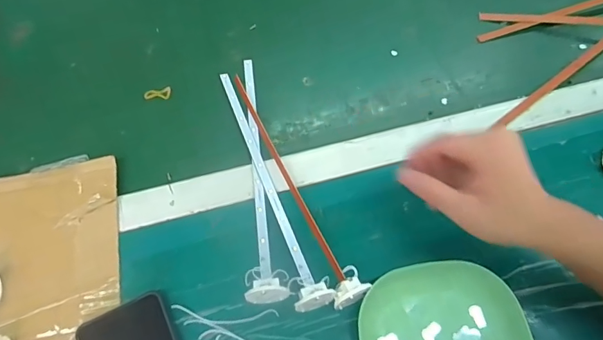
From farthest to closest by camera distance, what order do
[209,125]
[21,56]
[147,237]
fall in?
1. [21,56]
2. [209,125]
3. [147,237]

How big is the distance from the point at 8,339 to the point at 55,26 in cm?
39.4

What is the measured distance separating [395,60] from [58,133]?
41.1 centimetres

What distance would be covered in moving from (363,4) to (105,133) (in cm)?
36.8

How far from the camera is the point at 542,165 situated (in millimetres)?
469

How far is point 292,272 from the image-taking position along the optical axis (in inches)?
15.77

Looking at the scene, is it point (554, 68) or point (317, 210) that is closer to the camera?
point (317, 210)

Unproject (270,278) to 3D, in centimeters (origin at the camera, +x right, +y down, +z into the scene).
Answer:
(-2.8, 9.8, 39.0)

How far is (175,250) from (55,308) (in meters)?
0.12

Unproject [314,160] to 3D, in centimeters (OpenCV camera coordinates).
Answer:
(1.4, -1.0, 46.0)

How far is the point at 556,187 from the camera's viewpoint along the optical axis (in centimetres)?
46.5

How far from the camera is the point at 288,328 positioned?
15.49 inches

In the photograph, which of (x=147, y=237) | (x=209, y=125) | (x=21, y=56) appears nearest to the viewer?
(x=147, y=237)

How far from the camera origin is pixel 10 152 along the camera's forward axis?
1.579 feet

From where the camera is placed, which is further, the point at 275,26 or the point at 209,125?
the point at 275,26

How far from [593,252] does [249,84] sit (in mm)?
381

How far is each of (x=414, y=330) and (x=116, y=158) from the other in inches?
13.94

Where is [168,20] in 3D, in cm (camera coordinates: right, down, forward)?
(-17.5, -19.7, 56.3)

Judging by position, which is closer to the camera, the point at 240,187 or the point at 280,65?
the point at 240,187

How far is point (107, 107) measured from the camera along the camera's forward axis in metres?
0.51

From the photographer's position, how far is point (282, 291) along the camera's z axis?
384mm

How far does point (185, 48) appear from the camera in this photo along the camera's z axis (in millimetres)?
540

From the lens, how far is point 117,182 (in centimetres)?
45.9
